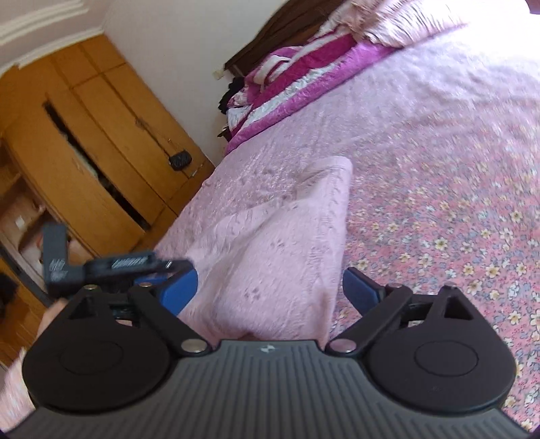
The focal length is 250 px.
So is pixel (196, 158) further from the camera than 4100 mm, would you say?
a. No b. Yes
a. No
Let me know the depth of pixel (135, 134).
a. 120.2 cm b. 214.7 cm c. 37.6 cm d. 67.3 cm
b. 214.7 cm
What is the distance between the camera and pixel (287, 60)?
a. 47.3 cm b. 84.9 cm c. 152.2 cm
c. 152.2 cm
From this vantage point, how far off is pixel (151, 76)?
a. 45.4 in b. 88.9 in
b. 88.9 in
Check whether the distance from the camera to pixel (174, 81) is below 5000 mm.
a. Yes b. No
a. Yes
